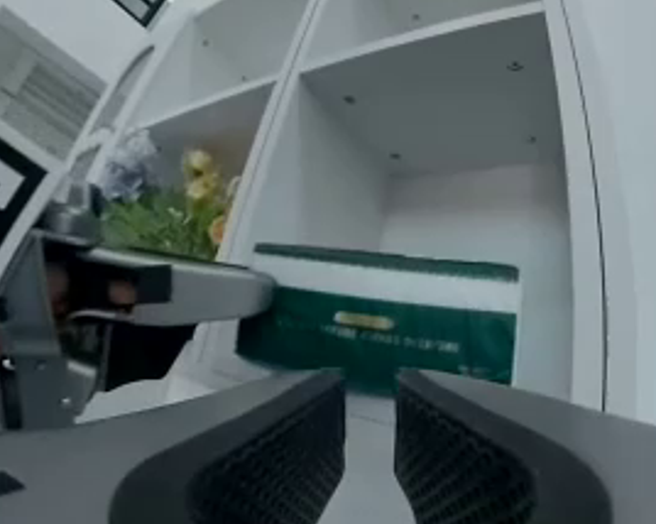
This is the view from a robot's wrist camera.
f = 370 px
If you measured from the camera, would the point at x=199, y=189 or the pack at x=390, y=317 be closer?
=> the pack at x=390, y=317
